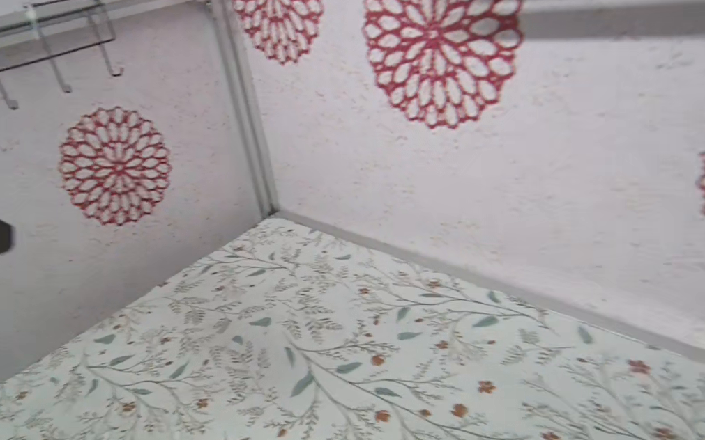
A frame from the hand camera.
Input: camera to pixel (434, 113) distance pls
Report lengths in inches. Answer in JSON.
Output: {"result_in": 24.2}
Input: camera to pixel (289, 297) distance pls
Report lengths in inches. Answer in JSON.
Output: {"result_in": 25.3}
Input: camera to pixel (684, 376) distance pls
Report lengths in inches. Answer in JSON.
Output: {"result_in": 17.7}
Input: camera to pixel (269, 41) distance pls
Report lengths in inches. Answer in JSON.
Output: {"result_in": 29.9}
Input: camera to pixel (399, 387) distance pls
Report lengths in inches. Answer in JSON.
Output: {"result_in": 18.9}
Input: camera to pixel (17, 79) distance pls
Report lengths in inches. Answer in JSON.
Output: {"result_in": 23.5}
Input: Kindly provide the distance between pixel (666, 410) and pixel (434, 113). Report lengths in inches. Answer in JSON.
Output: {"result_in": 15.2}
Input: What's the depth of pixel (666, 410) in this frame? Report lengths in inches. Answer in JSON.
Output: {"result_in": 16.6}
